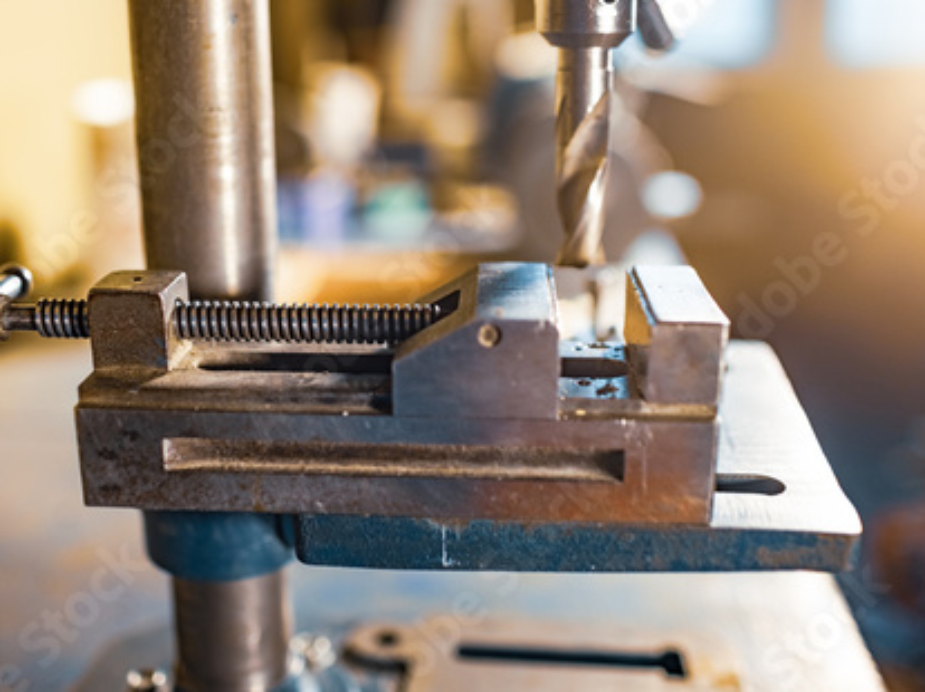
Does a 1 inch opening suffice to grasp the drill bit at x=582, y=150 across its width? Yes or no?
Yes

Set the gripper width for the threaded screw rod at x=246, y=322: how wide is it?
Approximately 0.4 inches

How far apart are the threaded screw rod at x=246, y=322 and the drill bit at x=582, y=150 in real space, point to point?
Approximately 4.7 inches

